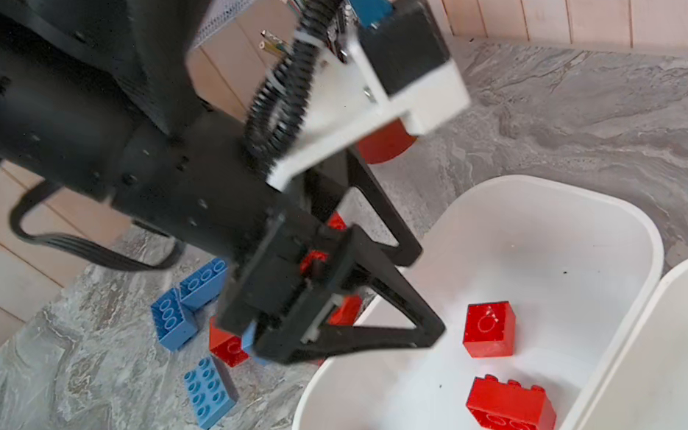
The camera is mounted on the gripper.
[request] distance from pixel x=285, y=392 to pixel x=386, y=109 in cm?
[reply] 30.5 centimeters
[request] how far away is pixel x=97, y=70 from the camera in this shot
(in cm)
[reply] 20.2 centimeters
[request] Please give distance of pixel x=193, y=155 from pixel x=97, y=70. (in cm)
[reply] 4.1 centimeters
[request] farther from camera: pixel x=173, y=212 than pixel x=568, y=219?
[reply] no
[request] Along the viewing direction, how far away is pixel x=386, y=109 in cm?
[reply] 19.6 centimeters
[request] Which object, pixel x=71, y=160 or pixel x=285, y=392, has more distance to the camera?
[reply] pixel x=285, y=392
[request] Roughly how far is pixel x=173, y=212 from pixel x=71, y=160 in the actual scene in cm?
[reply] 3.7 centimeters
